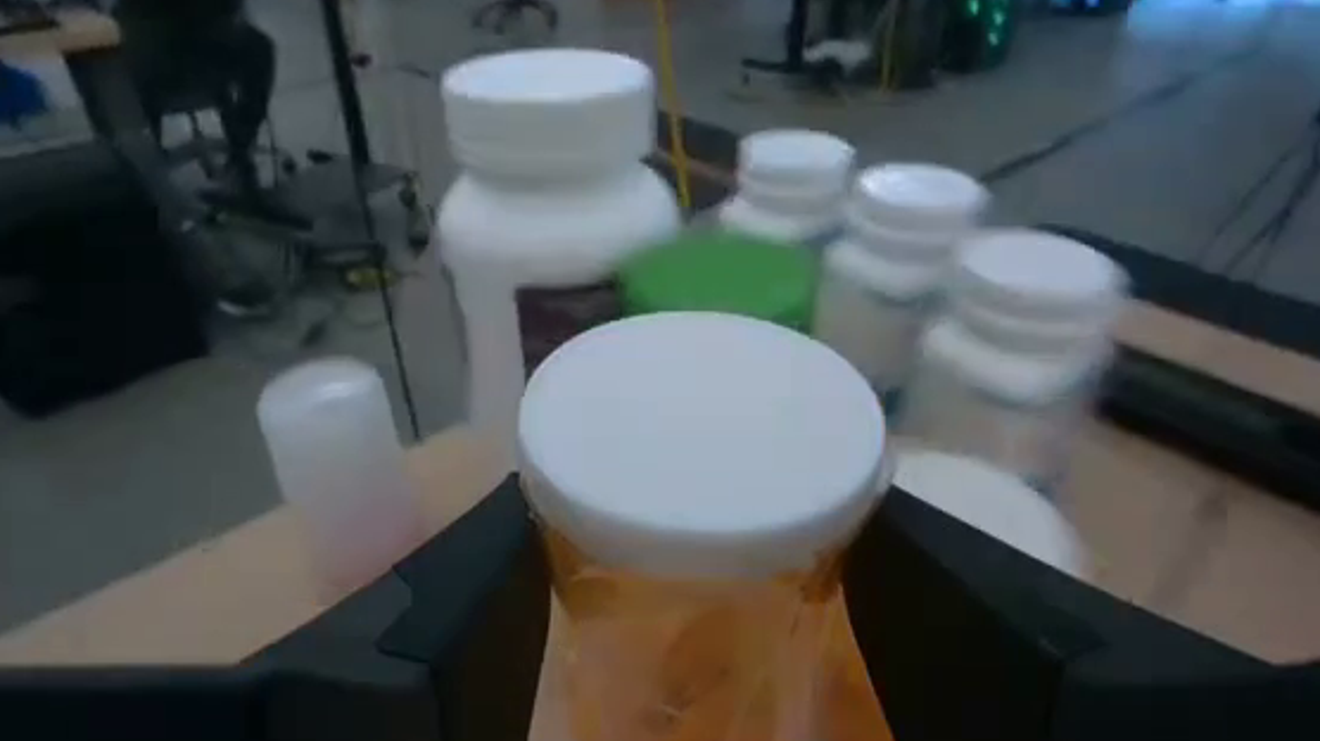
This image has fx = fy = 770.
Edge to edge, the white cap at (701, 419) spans 4.3 cm.
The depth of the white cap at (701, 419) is 9.3 cm.
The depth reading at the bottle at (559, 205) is 18.8 cm.
